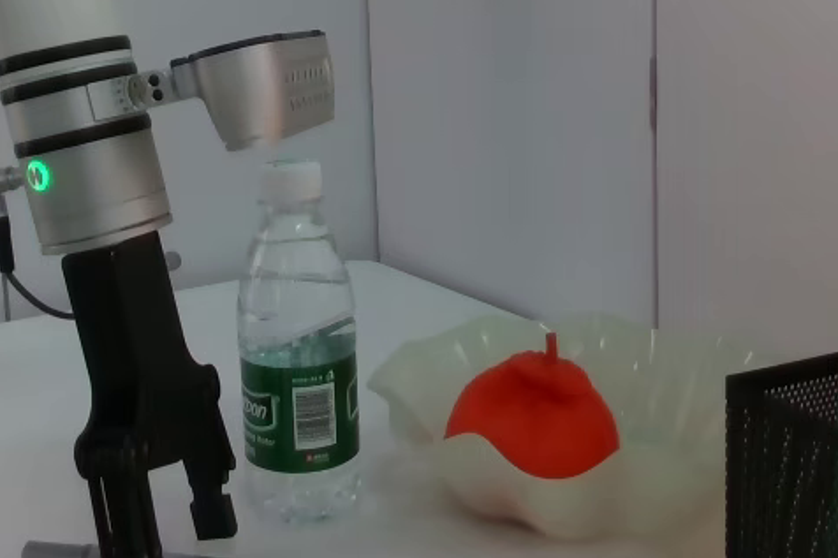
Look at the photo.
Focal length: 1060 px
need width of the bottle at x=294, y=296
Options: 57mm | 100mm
57mm
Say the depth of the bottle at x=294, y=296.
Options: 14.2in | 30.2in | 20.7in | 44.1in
20.7in
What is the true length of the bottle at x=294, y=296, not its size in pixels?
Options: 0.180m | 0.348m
0.180m
